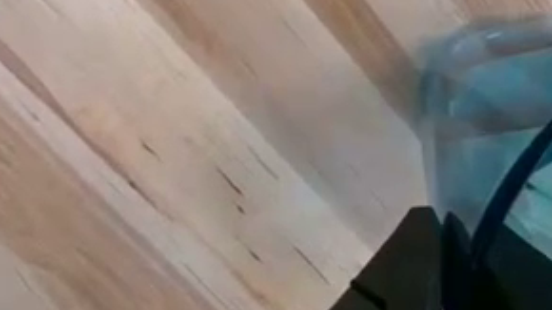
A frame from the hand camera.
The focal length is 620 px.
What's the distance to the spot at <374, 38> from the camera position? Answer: 23.7 cm
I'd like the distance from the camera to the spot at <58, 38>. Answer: 22.8 cm
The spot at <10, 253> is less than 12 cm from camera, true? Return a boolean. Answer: false
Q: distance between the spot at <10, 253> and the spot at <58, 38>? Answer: 7.9 cm
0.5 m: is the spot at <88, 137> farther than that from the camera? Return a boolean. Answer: false
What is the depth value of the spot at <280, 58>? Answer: 23.6 cm
